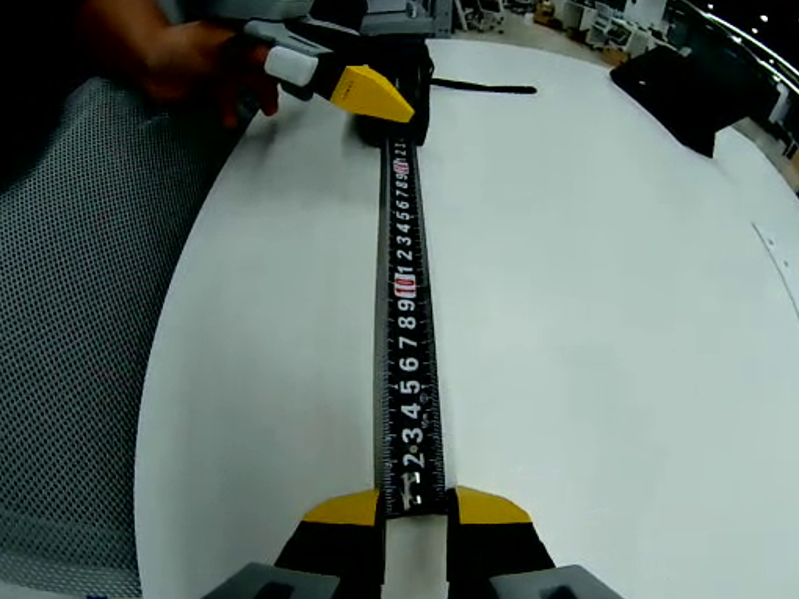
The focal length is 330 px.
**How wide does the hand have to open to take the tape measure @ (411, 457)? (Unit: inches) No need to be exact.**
1 in

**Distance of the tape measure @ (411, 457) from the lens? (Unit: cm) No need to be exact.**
11 cm

